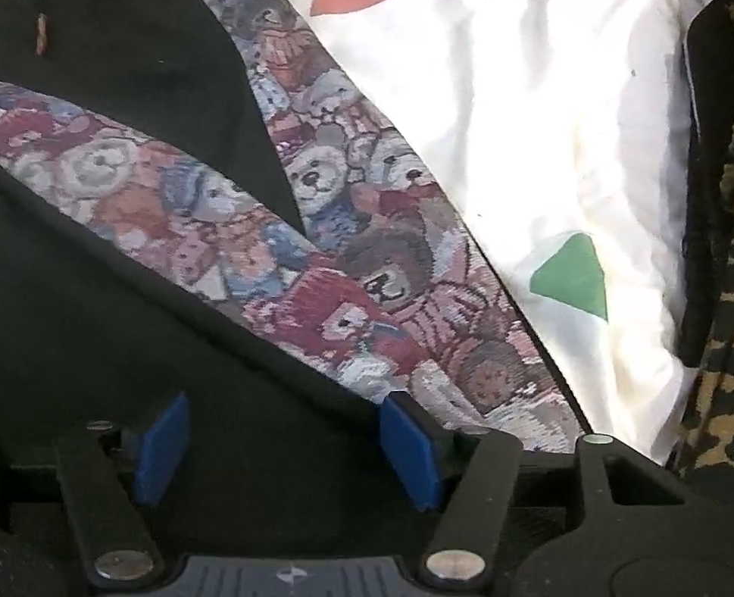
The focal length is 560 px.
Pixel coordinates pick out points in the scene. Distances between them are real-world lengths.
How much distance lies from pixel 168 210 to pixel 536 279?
15.2cm

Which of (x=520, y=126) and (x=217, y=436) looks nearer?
(x=217, y=436)

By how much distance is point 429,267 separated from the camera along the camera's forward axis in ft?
0.715

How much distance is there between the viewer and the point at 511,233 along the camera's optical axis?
9.19 inches

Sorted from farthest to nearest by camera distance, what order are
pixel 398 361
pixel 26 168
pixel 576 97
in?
pixel 576 97 > pixel 26 168 > pixel 398 361

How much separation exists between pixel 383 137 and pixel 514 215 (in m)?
0.070

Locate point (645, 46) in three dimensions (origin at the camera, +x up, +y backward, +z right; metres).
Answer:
(0.140, -0.272, 0.165)

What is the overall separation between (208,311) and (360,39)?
20.2 centimetres

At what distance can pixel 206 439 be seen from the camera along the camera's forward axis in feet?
0.615

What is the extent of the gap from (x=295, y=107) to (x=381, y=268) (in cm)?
11.3

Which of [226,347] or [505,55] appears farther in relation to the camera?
[505,55]

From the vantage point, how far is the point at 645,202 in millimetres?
238

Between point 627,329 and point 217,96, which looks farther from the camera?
point 217,96

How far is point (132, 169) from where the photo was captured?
22.8 cm

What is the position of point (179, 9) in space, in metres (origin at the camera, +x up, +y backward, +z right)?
(0.195, -0.328, -0.122)

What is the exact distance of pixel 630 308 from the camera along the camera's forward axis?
210mm

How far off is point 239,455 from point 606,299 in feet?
0.483

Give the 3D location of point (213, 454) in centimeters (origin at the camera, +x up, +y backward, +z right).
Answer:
(-5.5, -18.5, -5.2)

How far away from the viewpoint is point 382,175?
0.799 feet

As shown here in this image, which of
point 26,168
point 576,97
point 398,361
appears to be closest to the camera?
point 398,361

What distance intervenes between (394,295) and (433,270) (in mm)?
18

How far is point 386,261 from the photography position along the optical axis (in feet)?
0.735

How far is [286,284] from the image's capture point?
0.203 metres
